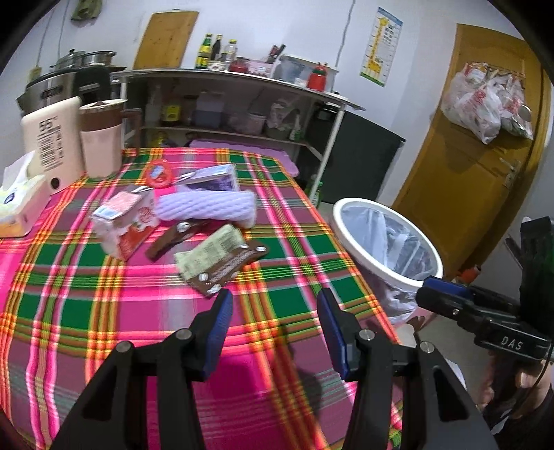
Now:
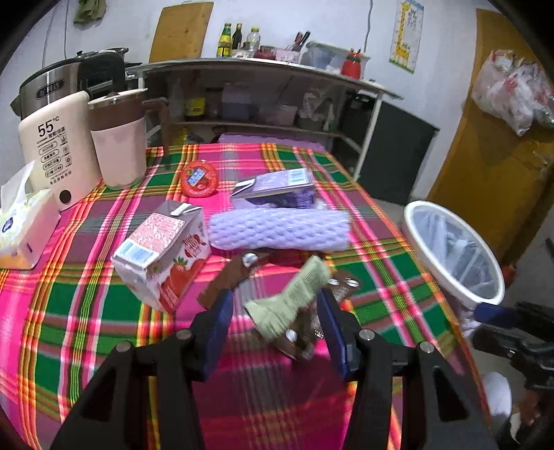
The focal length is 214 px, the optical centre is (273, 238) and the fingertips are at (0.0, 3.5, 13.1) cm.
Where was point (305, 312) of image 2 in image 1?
[217, 263]
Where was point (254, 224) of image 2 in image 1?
[187, 201]
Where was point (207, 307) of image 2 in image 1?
[151, 258]
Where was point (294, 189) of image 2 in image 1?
[217, 177]
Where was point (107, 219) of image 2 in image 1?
[88, 202]
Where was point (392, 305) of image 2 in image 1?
[298, 271]
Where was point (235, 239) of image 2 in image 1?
[174, 212]
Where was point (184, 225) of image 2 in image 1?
[140, 198]
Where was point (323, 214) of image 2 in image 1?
[234, 193]
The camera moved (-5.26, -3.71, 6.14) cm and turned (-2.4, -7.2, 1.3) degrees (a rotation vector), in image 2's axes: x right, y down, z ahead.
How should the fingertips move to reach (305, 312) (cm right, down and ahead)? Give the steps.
Match in image 1: (217, 263)
Lens distortion: too large to triangulate
Depth ≈ 14.7 cm
Right of the camera ≈ 2.3 cm
Down from the camera ≈ 5.4 cm
Offset = (right, down, depth) − fingertips = (2.3, 5.4, 14.7) − (0.0, 3.5, 13.1) = (2.3, 1.9, 1.6) cm
Between the fingers? no
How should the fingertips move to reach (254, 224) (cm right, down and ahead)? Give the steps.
Match in image 1: (187, 201)
Lens distortion: too large to triangulate
Depth ≈ 16.4 cm
Right of the camera = (x − centre x) × depth / focal length = (254 − 273) × 16.4 / 214 = -1.5 cm
Down from the camera = (y − centre y) × depth / focal length = (224 − 238) × 16.4 / 214 = -1.1 cm
Offset = (right, down, depth) − fingertips = (-1.5, -1.1, 16.4) − (0.0, 3.5, 13.1) = (-1.5, -4.6, 3.3) cm
Between the fingers? no
